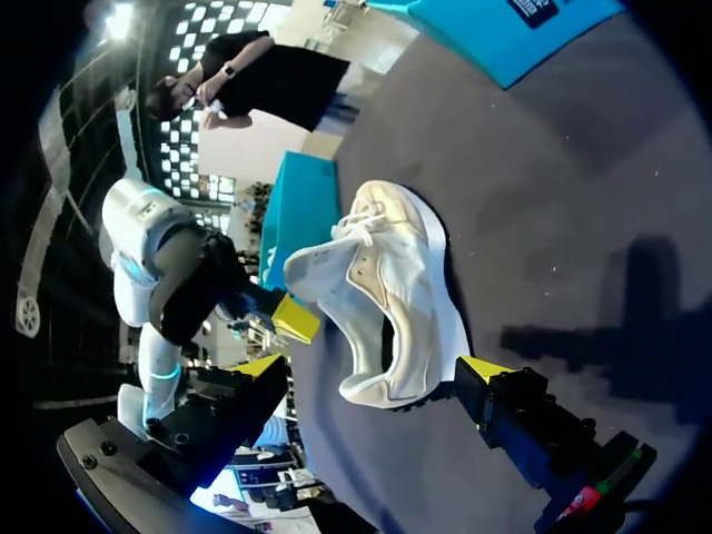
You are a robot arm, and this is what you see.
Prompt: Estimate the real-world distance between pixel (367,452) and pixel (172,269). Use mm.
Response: Roughly 426 millimetres.

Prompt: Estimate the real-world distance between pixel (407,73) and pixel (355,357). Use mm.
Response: Roughly 487 millimetres.

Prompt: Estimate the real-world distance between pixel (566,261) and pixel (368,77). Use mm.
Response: Roughly 970 millimetres.

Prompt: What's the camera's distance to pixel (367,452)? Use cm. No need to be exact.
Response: Pixel (367,452) sits about 35 centimetres away.

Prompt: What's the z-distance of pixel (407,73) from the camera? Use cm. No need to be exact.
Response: About 32 centimetres.

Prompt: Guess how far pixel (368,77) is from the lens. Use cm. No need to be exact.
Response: About 69 centimetres from the camera.

